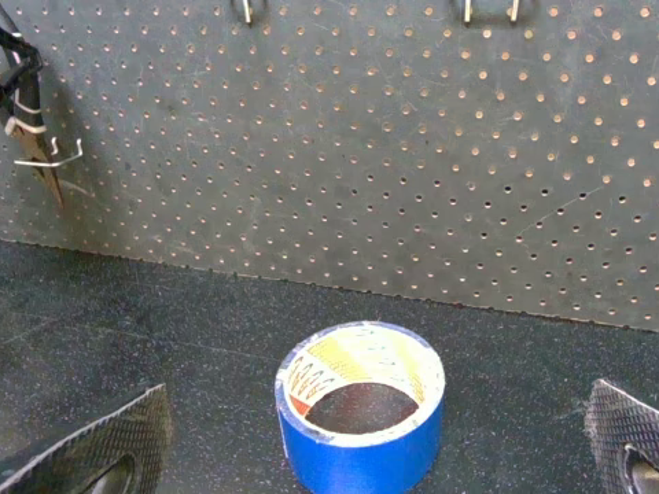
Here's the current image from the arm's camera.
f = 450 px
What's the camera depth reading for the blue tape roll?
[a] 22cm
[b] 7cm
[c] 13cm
[a]

